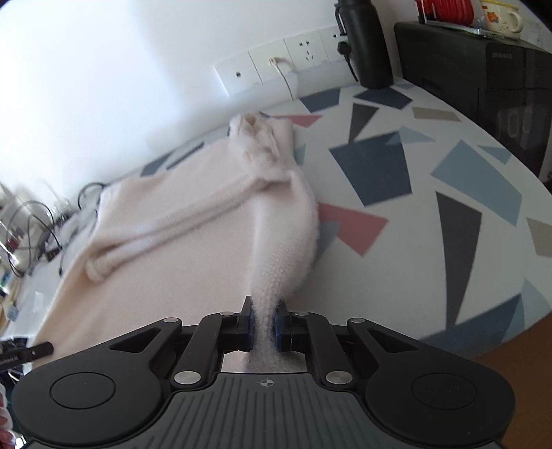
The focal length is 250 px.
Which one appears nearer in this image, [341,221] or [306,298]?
[306,298]

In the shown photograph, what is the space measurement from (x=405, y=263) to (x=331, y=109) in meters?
0.358

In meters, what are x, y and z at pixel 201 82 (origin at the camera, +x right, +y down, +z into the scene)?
(-0.145, -0.362, 0.500)

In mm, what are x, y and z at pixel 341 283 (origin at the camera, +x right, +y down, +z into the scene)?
(67, 38, 213)

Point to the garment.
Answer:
(165,241)

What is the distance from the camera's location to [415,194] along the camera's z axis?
0.241 meters

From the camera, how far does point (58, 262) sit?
0.510 m

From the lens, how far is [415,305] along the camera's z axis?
0.569ft

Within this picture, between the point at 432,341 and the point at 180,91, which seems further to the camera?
the point at 180,91

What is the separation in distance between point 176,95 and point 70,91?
1.042 ft

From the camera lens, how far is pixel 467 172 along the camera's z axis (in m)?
0.228

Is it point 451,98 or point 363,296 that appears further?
point 451,98

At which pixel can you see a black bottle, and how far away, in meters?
(365, 41), 0.371 meters

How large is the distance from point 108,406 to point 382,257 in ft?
0.735

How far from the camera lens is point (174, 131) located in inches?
22.90

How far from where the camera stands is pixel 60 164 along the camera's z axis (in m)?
0.595

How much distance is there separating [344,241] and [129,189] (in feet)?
1.230

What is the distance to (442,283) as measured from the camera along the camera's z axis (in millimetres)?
174

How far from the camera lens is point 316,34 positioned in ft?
1.403
